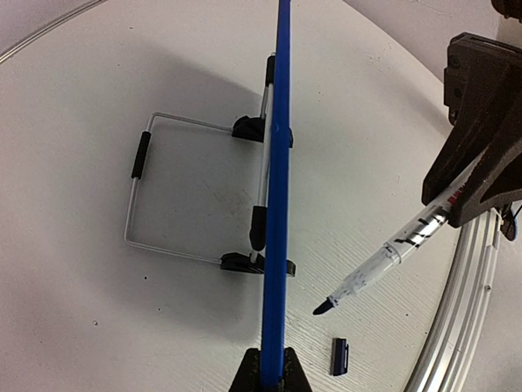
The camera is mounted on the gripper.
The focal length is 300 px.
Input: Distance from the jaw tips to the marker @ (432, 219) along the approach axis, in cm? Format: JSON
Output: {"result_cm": 2.9}
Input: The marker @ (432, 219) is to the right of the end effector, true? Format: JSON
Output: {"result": true}
